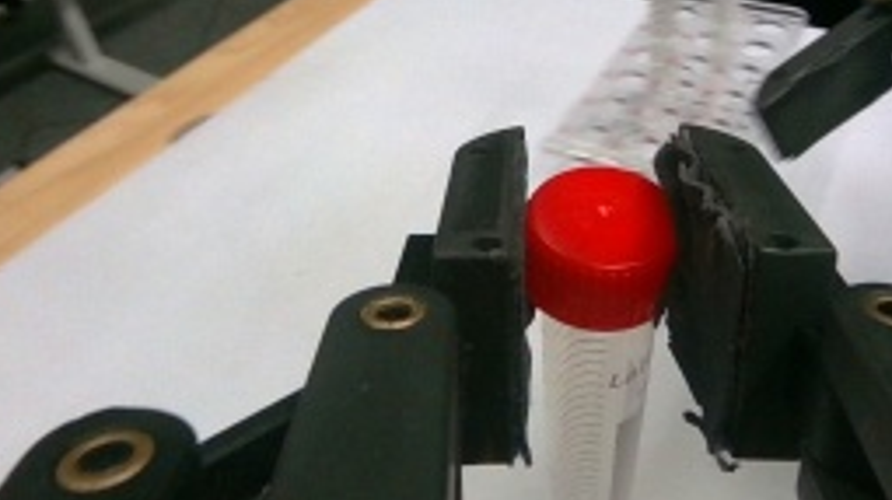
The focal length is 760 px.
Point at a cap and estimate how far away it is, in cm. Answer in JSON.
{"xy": [603, 243], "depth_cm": 8.9}
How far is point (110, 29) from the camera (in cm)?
191.1
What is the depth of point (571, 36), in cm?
53.5
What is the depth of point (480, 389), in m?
0.078
